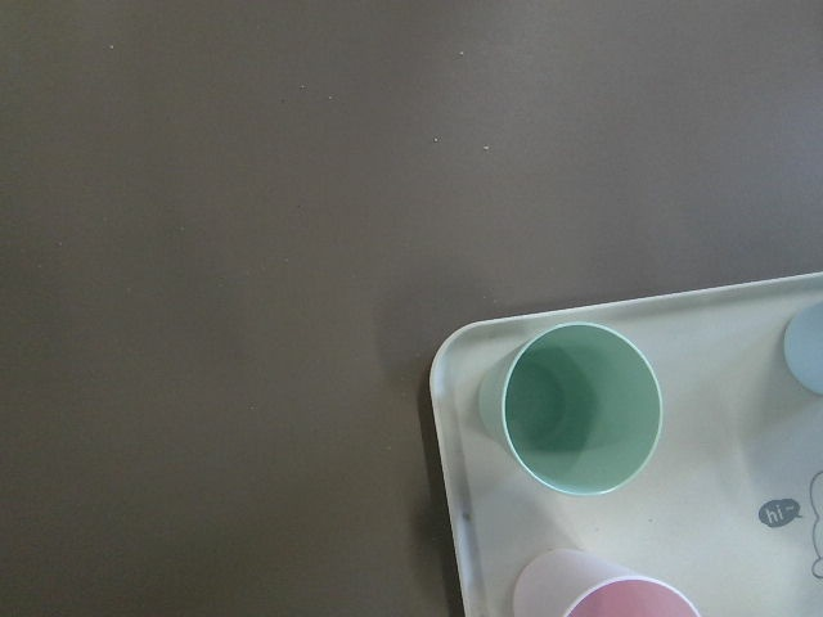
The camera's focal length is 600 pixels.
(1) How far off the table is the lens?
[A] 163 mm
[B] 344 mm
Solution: B
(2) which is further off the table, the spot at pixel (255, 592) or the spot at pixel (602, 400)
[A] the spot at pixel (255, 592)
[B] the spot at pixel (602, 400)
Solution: B
